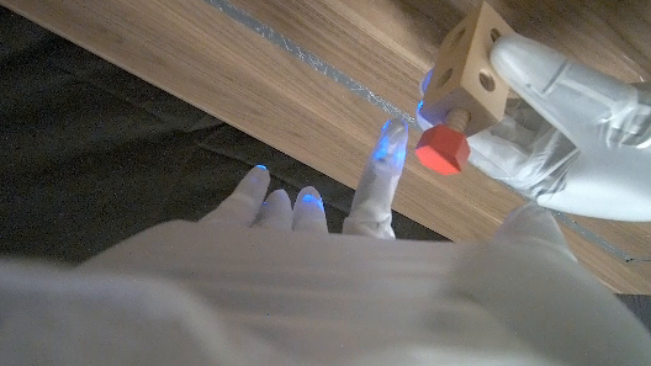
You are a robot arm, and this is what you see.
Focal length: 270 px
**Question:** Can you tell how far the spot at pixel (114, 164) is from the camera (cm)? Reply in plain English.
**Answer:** The camera sees the spot at pixel (114, 164) at a depth of 48.1 cm.

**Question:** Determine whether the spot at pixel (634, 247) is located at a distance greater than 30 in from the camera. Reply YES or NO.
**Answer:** NO.

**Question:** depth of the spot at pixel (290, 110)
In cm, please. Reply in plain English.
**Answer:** The distance from the camera to the spot at pixel (290, 110) is 45.5 cm.

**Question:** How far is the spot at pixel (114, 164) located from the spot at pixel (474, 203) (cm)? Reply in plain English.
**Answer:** The straight-line distance between the spot at pixel (114, 164) and the spot at pixel (474, 203) is 65.1 cm.

